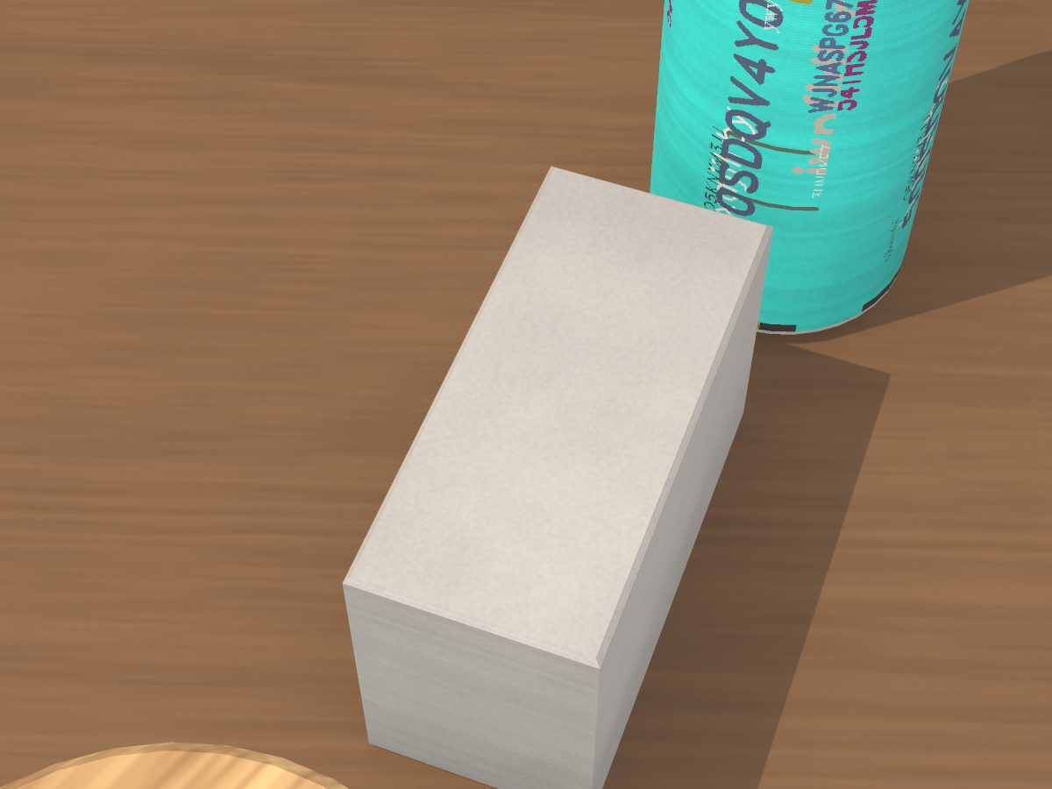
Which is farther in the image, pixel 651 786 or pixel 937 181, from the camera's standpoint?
pixel 937 181

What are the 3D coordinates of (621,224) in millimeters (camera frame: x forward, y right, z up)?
(311, 16, 29)

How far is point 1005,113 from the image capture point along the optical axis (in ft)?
1.330

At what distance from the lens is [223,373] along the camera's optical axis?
364mm

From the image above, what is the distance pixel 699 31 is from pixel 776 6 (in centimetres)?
2.0

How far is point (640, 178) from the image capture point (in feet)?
1.293

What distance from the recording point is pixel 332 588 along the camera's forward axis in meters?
0.335

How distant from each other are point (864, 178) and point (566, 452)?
8.6cm

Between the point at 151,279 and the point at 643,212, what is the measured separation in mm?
117

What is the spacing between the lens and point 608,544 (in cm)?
27.4

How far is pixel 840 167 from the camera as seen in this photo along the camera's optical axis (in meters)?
0.325

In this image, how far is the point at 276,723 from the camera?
319 mm

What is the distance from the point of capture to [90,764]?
213 mm

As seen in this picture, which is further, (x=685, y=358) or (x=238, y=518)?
(x=238, y=518)

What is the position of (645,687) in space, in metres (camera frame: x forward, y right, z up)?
(0.323, 0.021, -0.052)

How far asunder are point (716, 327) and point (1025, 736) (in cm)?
9.1
